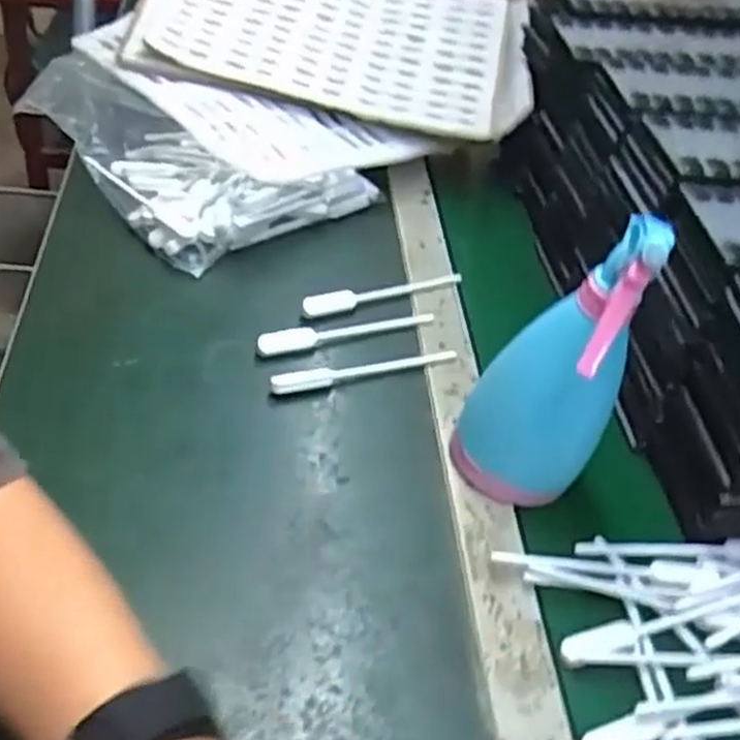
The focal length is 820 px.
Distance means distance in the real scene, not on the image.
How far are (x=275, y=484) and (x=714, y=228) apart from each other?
30.5 cm

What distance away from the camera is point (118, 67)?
736 mm

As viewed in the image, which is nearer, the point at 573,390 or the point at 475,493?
the point at 573,390

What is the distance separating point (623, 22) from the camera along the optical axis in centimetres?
71.8

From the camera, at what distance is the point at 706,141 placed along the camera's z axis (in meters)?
0.58

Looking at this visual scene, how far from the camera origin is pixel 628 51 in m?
0.68

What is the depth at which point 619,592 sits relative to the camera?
1.584 feet

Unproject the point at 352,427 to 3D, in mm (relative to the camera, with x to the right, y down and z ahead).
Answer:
(-13, 40, 559)

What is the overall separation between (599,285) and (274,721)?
0.29 m

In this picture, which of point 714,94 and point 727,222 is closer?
point 727,222

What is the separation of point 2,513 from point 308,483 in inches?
8.22

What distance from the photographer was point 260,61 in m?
0.76

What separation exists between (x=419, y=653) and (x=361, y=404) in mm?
191

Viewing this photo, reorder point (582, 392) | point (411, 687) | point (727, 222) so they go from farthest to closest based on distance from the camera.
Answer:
point (727, 222) > point (582, 392) > point (411, 687)

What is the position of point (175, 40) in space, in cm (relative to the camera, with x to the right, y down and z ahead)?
(-17.8, -29.4, 74.9)

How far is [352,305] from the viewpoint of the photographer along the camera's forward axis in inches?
25.28

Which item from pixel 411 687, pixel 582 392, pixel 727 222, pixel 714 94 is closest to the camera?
pixel 411 687

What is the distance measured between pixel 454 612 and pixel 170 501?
0.18 metres

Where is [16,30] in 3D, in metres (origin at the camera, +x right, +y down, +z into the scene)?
(-0.548, -0.520, 1.261)

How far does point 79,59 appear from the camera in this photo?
76.1cm

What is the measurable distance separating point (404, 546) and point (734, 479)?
0.19 m

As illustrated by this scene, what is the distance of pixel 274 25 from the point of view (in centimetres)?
80.7

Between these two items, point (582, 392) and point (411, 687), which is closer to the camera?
point (411, 687)
